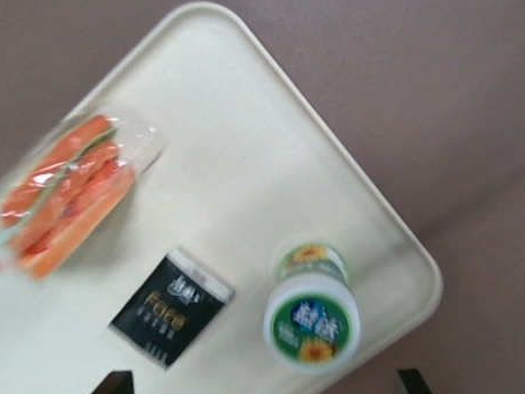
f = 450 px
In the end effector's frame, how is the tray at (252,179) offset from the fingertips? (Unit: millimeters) The gripper should go 22 mm left, 62 mm up and 165 mm forward.
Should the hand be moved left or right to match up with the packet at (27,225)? Left, judging by the image.
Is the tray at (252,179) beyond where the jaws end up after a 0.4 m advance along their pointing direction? nope
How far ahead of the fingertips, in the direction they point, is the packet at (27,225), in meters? 0.080 m more.
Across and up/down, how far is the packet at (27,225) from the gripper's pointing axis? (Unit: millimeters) You'd move 131 mm left and 41 mm up.
